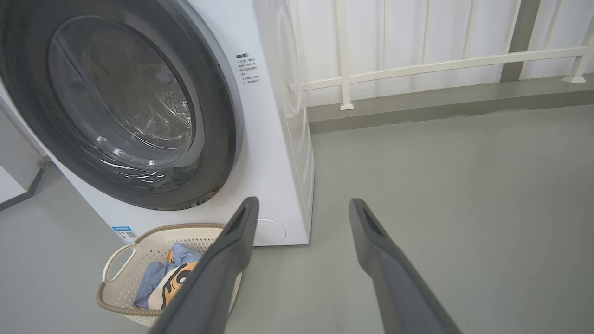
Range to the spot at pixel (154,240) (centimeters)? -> 59.1 centimeters
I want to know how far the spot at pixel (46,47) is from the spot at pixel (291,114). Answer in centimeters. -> 46.4 centimeters
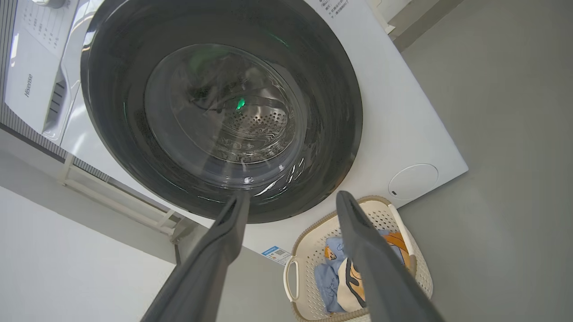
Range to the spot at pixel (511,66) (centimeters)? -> 54.2 centimeters
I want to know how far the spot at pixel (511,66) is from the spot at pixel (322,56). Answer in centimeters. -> 59.8 centimeters
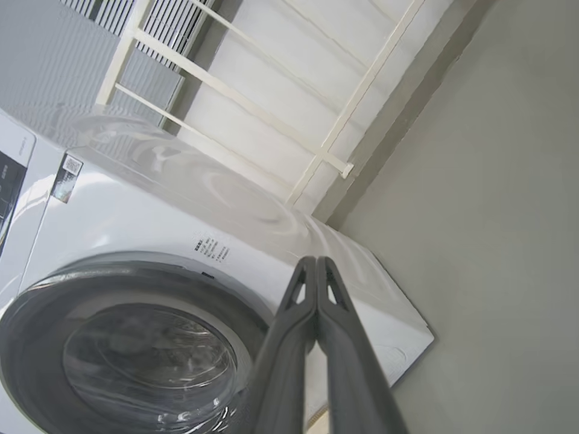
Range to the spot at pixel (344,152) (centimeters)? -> 131.5 centimeters
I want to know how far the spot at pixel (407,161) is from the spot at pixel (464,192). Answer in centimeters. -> 34.7 centimeters
